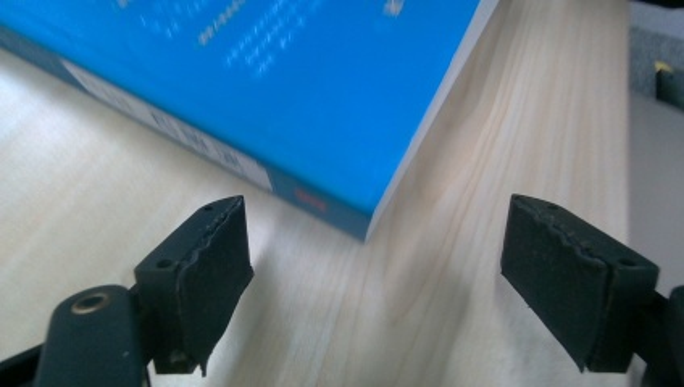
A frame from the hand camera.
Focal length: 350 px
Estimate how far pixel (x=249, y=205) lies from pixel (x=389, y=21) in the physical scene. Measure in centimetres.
7.9 cm
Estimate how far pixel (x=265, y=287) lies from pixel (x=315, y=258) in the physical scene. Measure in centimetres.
1.8 cm
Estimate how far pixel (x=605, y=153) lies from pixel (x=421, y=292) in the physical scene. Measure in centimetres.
10.0 cm
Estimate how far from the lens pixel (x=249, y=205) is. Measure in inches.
4.8 in
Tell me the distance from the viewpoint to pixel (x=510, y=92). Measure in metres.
0.155 m
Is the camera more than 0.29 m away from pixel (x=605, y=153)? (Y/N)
N
